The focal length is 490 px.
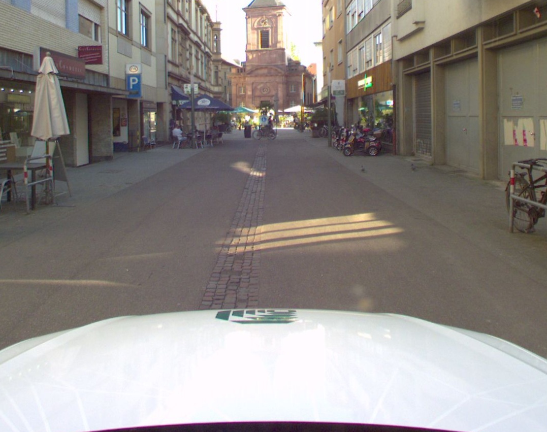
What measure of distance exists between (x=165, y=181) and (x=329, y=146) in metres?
14.8

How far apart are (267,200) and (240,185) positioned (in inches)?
95.4

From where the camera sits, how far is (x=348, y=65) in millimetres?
29982

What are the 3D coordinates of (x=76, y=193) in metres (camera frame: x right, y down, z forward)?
(-4.21, -0.49, 10.45)

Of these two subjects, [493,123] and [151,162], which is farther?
[151,162]

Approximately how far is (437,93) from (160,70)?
17288 millimetres

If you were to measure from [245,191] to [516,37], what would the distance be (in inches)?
259

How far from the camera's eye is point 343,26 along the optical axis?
31.2 metres

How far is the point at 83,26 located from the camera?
16374mm

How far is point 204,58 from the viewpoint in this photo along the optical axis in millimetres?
47799

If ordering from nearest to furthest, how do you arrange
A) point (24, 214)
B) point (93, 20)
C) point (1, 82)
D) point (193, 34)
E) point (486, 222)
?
point (486, 222) < point (24, 214) < point (1, 82) < point (93, 20) < point (193, 34)

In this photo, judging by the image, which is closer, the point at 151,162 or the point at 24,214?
the point at 24,214

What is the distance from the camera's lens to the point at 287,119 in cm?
7631

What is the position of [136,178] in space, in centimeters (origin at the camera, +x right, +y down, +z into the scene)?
(-370, -100, 1315)

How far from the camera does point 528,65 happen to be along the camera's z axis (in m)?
10.3

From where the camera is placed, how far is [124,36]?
2064 centimetres

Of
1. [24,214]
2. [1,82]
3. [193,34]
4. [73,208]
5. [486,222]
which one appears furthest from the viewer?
[193,34]

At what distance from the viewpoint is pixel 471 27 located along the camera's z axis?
11923mm

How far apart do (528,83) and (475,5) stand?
2.40m

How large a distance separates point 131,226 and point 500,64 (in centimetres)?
931

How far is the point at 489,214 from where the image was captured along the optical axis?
26.2 feet

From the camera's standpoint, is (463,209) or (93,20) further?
(93,20)

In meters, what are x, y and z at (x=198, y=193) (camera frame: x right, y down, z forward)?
(-1.63, -0.51, 10.71)
